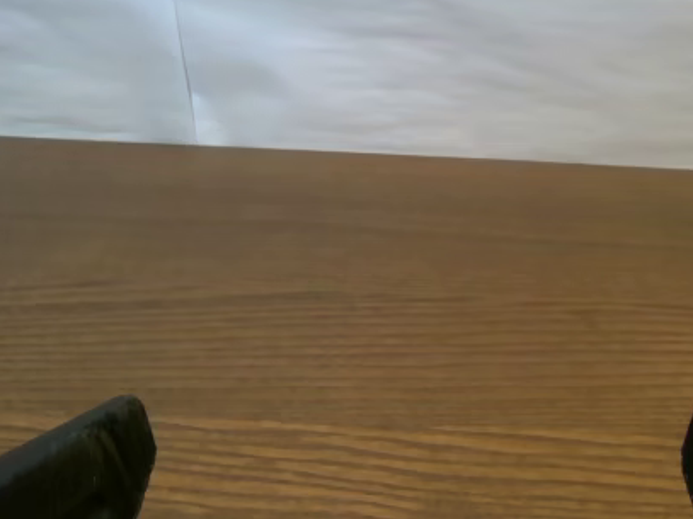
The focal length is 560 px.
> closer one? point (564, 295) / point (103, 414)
point (103, 414)
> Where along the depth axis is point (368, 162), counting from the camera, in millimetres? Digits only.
626
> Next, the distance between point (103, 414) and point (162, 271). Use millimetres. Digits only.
369
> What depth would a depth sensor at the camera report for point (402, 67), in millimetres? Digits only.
584
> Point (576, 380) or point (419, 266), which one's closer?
point (576, 380)
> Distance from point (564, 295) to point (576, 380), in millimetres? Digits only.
92
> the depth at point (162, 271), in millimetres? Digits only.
449
